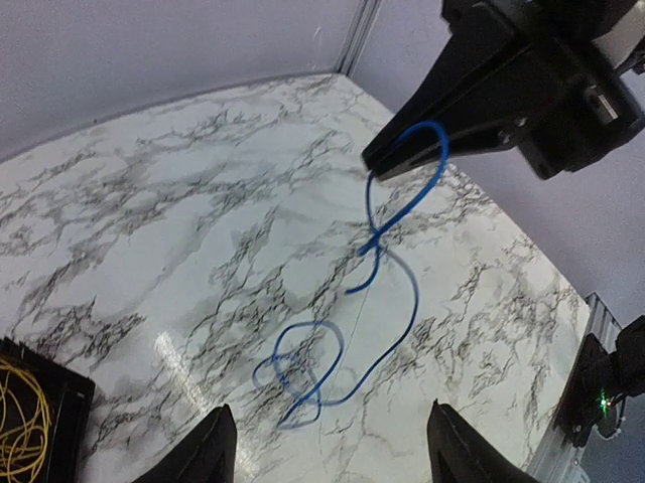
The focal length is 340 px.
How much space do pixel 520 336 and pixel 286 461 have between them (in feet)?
1.088

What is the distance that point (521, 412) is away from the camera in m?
0.327

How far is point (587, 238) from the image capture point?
0.498 m

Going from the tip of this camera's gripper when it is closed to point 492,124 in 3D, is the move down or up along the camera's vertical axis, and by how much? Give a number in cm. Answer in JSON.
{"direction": "up", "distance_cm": 9.7}

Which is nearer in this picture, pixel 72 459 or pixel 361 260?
pixel 72 459

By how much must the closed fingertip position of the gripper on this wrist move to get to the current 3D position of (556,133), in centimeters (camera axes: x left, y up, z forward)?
(-10.1, 10.5, 3.1)

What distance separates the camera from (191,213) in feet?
1.181

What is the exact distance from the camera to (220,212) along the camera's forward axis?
372mm

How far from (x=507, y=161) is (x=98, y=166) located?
2.165 feet

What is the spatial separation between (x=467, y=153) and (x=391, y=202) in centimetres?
32.3

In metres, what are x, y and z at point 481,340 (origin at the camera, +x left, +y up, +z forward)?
(-0.183, -0.111, 0.372)

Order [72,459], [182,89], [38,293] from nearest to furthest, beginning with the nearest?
[72,459] → [38,293] → [182,89]

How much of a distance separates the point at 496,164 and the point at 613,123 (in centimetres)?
54.3

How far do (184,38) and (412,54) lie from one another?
0.435 m

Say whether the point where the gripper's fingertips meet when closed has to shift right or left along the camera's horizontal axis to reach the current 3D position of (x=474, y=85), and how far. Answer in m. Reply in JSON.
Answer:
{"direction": "right", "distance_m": 0.052}

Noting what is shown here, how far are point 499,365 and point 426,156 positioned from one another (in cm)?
33.1

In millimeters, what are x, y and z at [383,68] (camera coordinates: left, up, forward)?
(-119, 390, 664)

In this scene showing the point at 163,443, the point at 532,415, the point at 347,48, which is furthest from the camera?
the point at 347,48

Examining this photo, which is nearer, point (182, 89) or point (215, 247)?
point (215, 247)

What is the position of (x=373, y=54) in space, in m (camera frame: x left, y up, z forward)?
(-0.098, 0.427, 0.664)

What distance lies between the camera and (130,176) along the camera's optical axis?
14.29 inches

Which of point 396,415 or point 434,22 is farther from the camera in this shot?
point 434,22

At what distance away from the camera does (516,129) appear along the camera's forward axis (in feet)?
0.405

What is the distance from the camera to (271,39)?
541 mm

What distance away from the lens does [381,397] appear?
300 mm

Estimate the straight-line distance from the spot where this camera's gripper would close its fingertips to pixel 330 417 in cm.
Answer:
20.8

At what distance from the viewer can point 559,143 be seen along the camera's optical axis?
0.125 meters
